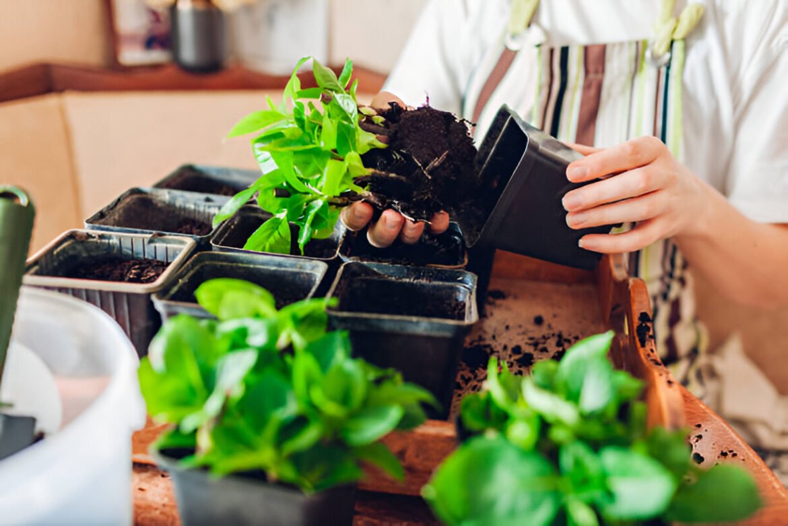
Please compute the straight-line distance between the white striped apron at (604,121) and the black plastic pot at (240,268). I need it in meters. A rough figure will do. 0.38 m
